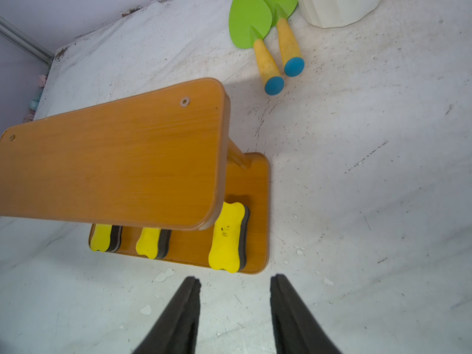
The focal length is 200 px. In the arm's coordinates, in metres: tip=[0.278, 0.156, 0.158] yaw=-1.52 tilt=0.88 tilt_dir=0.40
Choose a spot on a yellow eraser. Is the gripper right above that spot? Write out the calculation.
Yellow eraser: at (227, 255)
Going straight down, the gripper lands at: (282, 266)
Offset right in the picture ≈ -0.054 m
Offset up in the picture ≈ 0.011 m
Picture right, in the arm's axes = (cos(yaw), sin(yaw)) = (cos(-1.52), sin(-1.52)) = (0.051, -0.999)
Picture up, in the arm's axes = (-sin(yaw), cos(yaw)) = (0.999, 0.051)
Move = offset right × picture right + offset up × picture up = -0.054 × (0.051, -0.999) + 0.011 × (0.999, 0.051) = (0.008, 0.055) m
Goal = tip + move = (0.278, 0.156) + (0.008, 0.055) = (0.286, 0.211) m
Distance to move = √(0.008² + 0.055²) = 0.056 m
Lined up (within 0.02 m)? 0.056 ≥ 0.02, so no
